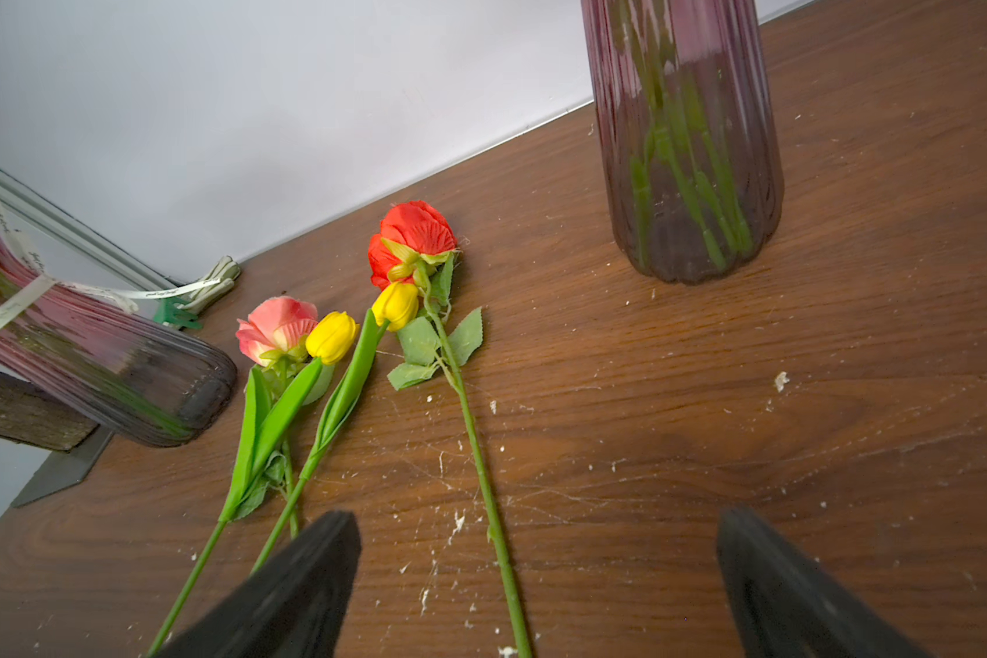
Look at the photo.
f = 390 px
Prompt: Exercise: find the lateral displacement from the fingertips to the red rose near column 415, row 230.
Response: 9.4cm to the left

Prompt: Are my finger tips less than 14cm off from the thin leafy rose stem near column 450, row 365? Return a boolean.
Response: false

Prompt: How far is the yellow tulip near column 330, row 342 from the end effector fingertips?
Response: 29.4cm

Prompt: gripper has to go right for the pink rose near column 279, row 322? Return a boolean.
Response: false

Prompt: Along the approach axis only, how far from the fingertips to the red rose near column 415, row 230?
Response: 29.1cm

